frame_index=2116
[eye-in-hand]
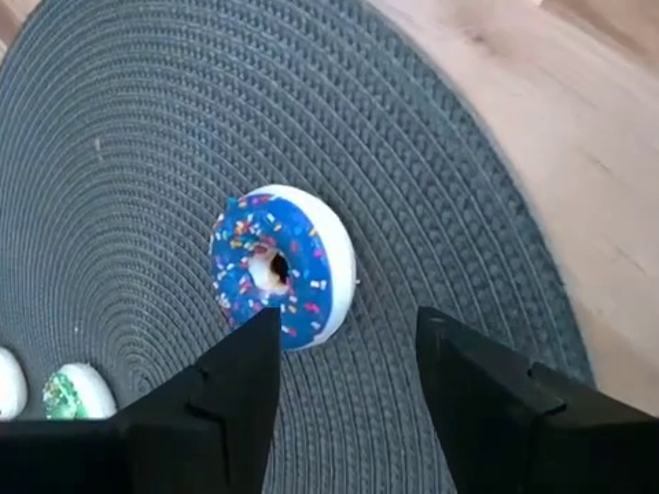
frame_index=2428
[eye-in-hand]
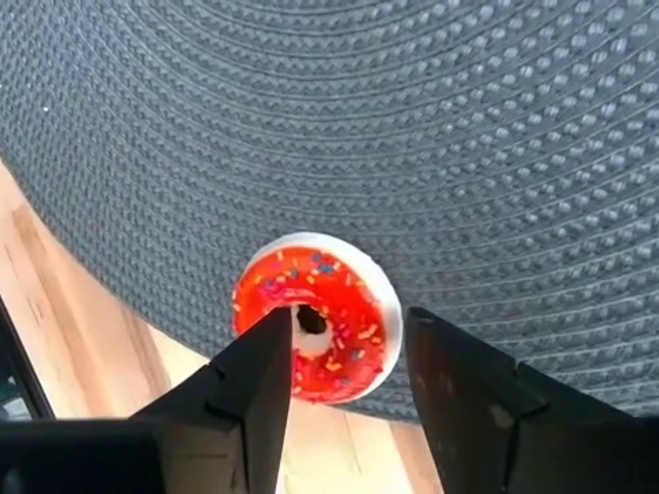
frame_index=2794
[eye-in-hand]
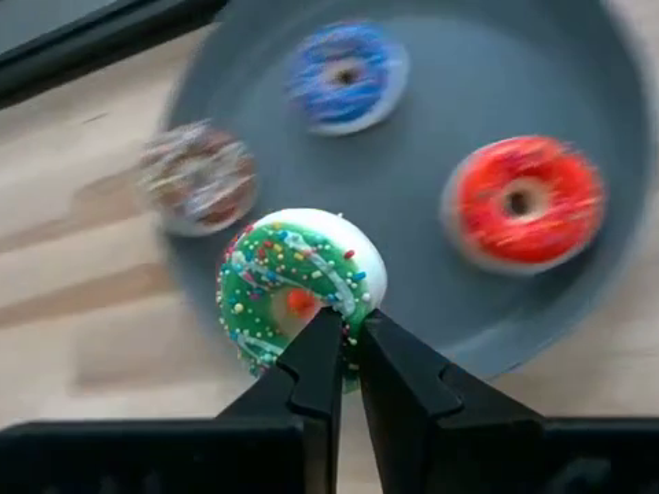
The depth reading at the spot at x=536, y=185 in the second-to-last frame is 103 millimeters.
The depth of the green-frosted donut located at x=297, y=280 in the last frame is 106 millimeters.
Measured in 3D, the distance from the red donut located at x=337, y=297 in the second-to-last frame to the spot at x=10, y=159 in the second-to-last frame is 164 millimeters.
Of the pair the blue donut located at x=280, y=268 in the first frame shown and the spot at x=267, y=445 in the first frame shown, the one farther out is the blue donut located at x=280, y=268 in the first frame shown.
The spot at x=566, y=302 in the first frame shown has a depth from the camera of 98 millimeters.
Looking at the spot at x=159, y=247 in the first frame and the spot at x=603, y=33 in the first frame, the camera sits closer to the spot at x=603, y=33 in the first frame.
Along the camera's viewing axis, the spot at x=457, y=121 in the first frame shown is 105 millimeters out.
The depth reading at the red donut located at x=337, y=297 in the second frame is 107 millimeters.
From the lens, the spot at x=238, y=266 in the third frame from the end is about 131 millimeters away.
